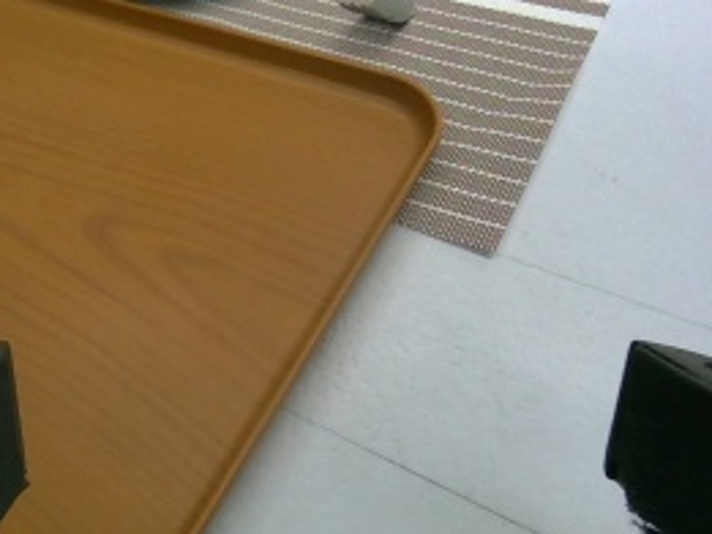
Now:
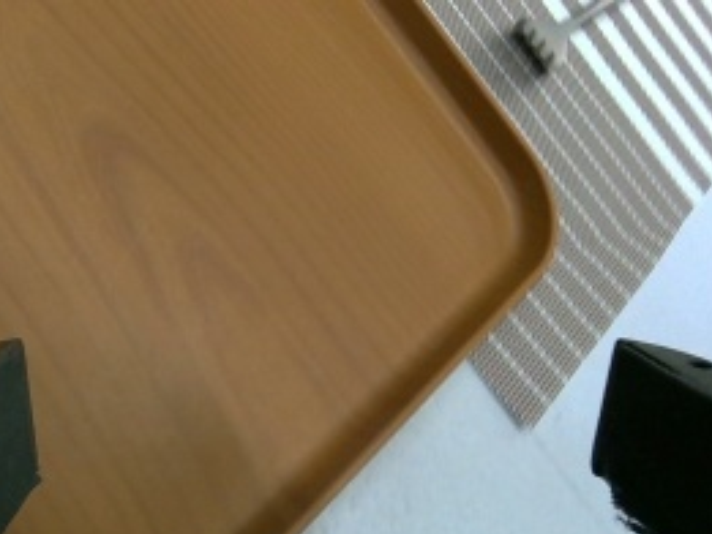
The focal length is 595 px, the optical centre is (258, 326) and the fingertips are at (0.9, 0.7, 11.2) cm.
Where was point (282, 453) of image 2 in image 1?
[278, 345]
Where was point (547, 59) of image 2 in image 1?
[404, 19]
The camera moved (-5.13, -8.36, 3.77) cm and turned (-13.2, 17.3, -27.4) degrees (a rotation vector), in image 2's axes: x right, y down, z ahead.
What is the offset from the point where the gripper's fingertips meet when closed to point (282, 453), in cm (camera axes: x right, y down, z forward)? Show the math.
In image 1: (278, 345)
Lens distortion: small
With the camera's turn undone = (278, 345) rotated by (13.2, -17.3, 27.4) degrees = (121, 172)
Shift in y = 172 - 453 = -281 px
Pixels from centre = 172 - 326 = -154 px
Depth = (focal length * move down - pixels from centre * move ahead) / shift = (595 * (-8.36) - (-154) * 3.77) / (-281) = (-4974.2 - (-580.58)) / (-281) = -4393.62 / (-281) = 15.6 cm
Right of the camera = (x - centre x) * depth / focal length = (282 - 258) * 15.6 / 595 = 0.6 cm
Down from the camera = (y - centre y) * depth / focal length = (453 - 326) * 15.6 / 595 = 3.3 cm
Offset = (right, down, depth) - fingertips = (0.6, 3.3, 15.6) - (0.9, 0.7, 11.2) = (-0.3, 2.6, 4.4) cm
Between the fingers? no
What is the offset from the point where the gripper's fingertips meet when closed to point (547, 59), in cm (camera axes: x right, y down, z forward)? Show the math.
In image 1: (404, 19)
Lens distortion: small
With the camera's turn undone = (404, 19) rotated by (13.2, -17.3, 27.4) degrees = (402, -74)
Shift in x = 402 - 547 = -145 px
Pixels from centre = 402 - 258 = 144 px
Depth = (focal length * move right - pixels from centre * move ahead) / shift = (595 * (-5.13) - 144 * 3.77) / (-145) = (-3052.35 - 542.88) / (-145) = -3595.23 / (-145) = 24.8 cm
Right of the camera ~ 12.2 cm
Down from the camera ~ -11.3 cm
Offset = (right, down, depth) - fingertips = (12.2, -11.3, 24.8) - (0.9, 0.7, 11.2) = (11.3, -12.0, 13.6) cm
Between the fingers? no
